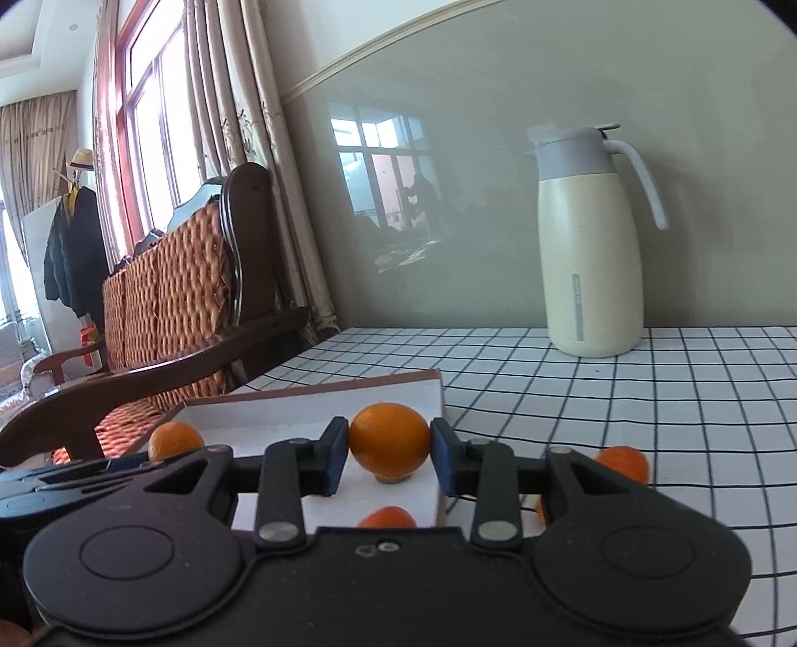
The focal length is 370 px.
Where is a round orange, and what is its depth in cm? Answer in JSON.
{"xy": [388, 436], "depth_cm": 12.5}
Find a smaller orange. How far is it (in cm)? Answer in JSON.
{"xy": [629, 461], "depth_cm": 18.8}
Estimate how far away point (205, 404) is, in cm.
41.7
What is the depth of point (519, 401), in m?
0.358
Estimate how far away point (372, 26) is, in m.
0.536
